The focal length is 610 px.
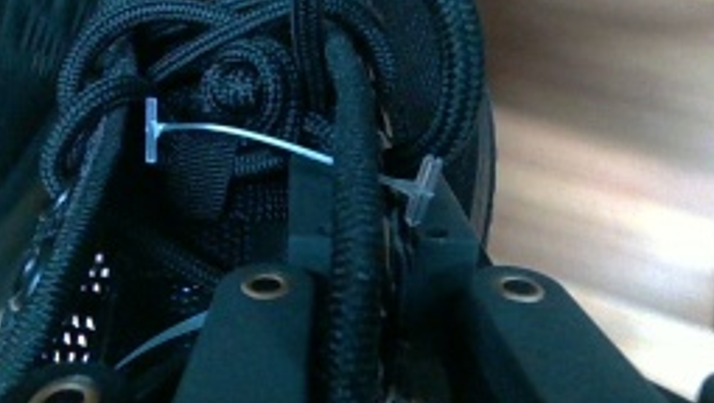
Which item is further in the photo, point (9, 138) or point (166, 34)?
point (9, 138)

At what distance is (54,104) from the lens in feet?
0.604

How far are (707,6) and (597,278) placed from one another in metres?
0.139

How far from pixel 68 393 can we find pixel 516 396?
0.045 metres

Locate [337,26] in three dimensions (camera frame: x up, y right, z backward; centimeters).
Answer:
(3.1, -0.4, -10.7)

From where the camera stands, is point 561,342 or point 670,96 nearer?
point 561,342

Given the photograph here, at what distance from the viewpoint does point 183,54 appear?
0.116m

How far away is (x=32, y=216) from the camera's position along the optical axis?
181 mm

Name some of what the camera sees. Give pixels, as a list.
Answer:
- black lace [351, 183]
- clear plastic tag fastener [275, 144]

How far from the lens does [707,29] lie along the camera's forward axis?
0.257 meters

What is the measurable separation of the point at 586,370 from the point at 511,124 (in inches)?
7.21

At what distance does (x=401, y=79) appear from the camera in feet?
0.347

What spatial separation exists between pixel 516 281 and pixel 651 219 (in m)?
0.159

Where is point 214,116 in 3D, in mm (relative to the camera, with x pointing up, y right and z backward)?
(17, -29, -119)

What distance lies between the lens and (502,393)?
6.7 cm

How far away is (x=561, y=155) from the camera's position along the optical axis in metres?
0.230

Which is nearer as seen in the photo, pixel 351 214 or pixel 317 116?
pixel 351 214

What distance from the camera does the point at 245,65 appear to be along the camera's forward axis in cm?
11.5
